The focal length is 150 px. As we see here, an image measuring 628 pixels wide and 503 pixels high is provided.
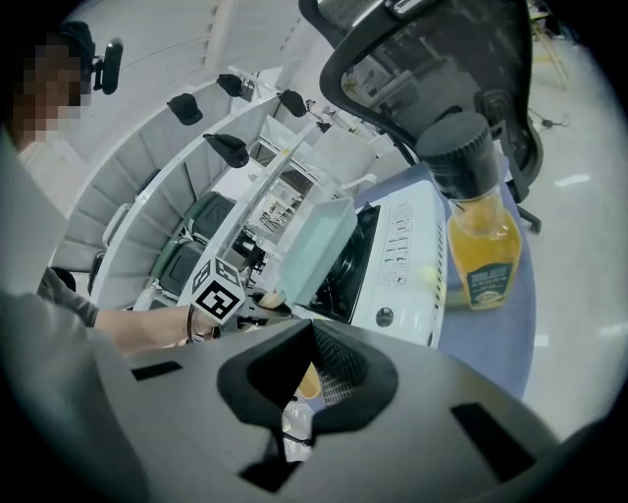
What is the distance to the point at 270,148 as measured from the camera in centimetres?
148.6

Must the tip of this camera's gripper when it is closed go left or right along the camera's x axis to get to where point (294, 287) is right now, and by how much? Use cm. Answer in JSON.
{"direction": "left", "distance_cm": 3.2}

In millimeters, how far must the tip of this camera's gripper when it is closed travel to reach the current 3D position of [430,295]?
127

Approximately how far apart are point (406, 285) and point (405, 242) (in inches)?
2.30

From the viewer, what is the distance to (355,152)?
983mm

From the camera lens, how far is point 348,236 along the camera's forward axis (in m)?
0.239

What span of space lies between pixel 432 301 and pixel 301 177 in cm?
420.3

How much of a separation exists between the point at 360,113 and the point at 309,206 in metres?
0.920

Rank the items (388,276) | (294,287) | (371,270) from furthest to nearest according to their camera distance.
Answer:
(294,287)
(371,270)
(388,276)

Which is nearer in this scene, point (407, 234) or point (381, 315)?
point (381, 315)

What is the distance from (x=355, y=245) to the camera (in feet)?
0.853

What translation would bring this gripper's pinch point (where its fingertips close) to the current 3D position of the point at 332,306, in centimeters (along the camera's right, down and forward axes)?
(3.5, 4.0, 12.1)

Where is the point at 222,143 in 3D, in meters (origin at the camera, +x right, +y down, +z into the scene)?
(-0.469, -0.529, 0.587)

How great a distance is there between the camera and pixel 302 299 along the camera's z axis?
0.757ft

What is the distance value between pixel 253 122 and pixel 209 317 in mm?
1449

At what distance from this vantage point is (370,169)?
1.045 m

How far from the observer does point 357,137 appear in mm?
982

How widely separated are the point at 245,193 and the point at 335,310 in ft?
2.337

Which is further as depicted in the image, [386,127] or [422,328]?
[386,127]

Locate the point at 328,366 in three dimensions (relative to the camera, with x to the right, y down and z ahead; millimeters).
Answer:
(8, 74, 78)

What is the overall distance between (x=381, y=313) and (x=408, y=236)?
0.104m

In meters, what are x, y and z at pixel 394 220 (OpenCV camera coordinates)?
(0.122, -0.042, 0.208)

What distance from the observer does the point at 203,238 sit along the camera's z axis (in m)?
0.687

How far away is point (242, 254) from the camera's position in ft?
5.687

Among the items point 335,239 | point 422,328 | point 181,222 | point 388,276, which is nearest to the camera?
point 422,328

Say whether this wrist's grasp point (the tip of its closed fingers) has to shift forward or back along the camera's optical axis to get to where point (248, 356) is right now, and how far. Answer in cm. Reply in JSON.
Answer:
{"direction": "back", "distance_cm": 5.4}

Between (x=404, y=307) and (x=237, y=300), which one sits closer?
(x=404, y=307)
